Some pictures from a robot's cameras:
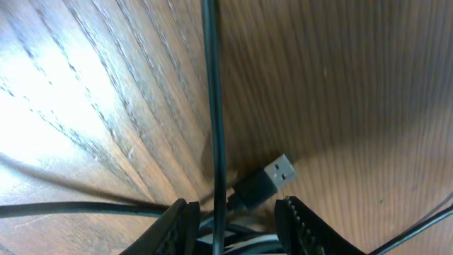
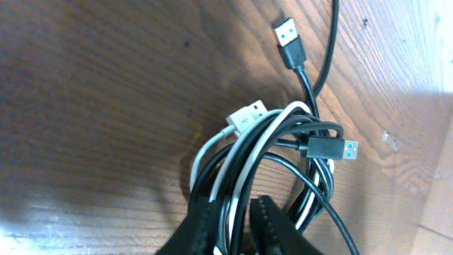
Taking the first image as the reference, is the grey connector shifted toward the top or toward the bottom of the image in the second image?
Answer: toward the top
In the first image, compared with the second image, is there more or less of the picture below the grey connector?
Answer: less
